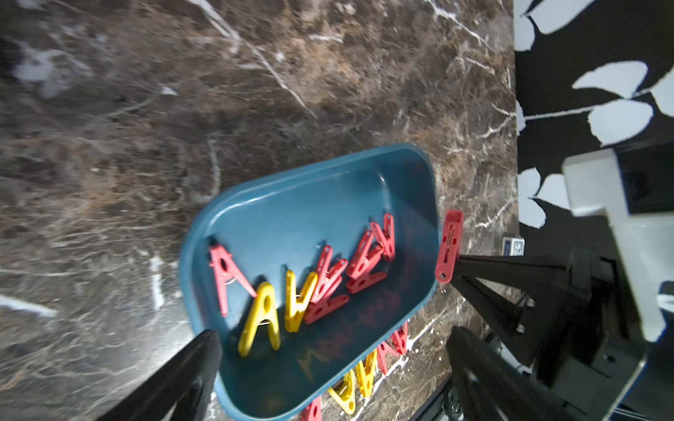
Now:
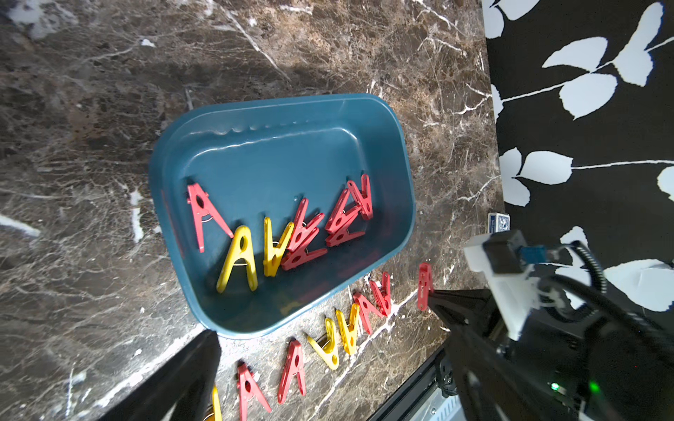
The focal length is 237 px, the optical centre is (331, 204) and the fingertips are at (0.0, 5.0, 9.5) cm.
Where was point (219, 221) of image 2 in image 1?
[242, 281]
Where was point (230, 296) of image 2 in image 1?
[252, 358]
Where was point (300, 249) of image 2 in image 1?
[322, 301]
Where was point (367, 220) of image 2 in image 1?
[389, 261]
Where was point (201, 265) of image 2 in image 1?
[223, 327]
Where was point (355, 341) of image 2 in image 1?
[371, 383]
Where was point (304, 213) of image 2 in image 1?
[327, 262]
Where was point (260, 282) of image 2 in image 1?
[282, 339]
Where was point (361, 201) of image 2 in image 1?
[384, 242]
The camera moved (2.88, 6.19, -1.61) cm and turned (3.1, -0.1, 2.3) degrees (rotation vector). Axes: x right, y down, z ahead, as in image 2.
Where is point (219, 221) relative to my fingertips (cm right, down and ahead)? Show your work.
Match in image 1: (242, 281)
Lens distortion: small
Corrected for the turn = (242, 281) rotated by (-3.1, 0.1, -2.3) degrees = (244, 299)
Disparity in y = 299 - 221 = 78 px
Pixels from centre = 299 - 204 = 95 px
Depth = (focal length · move down - pixels from centre · move ahead) / disparity = (237 · 6.19 - 95 · (-1.61)) / 78 = (1467.03 - (-152.95)) / 78 = 1619.98 / 78 = 20.8 cm
Right of the camera = (x - centre x) · depth / focal length = (219 - 331) · 20.8 / 237 = -9.8 cm
Down from the camera = (y - centre y) · depth / focal length = (221 - 204) · 20.8 / 237 = 1.5 cm
Offset = (right, down, depth) - fingertips = (-9.8, 1.5, 20.8) - (0.0, 5.0, 9.5) = (-9.8, -3.5, 11.3) cm
Would the fingertips close on that exact spot? no
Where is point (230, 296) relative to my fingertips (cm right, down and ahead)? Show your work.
Match in image 1: (252, 358)
Lens distortion: small
Corrected for the turn = (252, 358) rotated by (-3.1, 0.1, -2.3) degrees = (256, 380)
Disparity in y = 380 - 296 = 84 px
Pixels from centre = 380 - 204 = 176 px
Depth = (focal length · move down - pixels from centre · move ahead) / disparity = (237 · 6.19 - 176 · (-1.61)) / 84 = (1467.03 - (-283.36)) / 84 = 1750.39 / 84 = 20.8 cm
Right of the camera ≈ -8.8 cm
Down from the camera ≈ 7.6 cm
Offset = (right, down, depth) - fingertips = (-8.8, 7.6, 20.8) - (0.0, 5.0, 9.5) = (-8.8, 2.6, 11.3) cm
Would the fingertips close on that exact spot? no
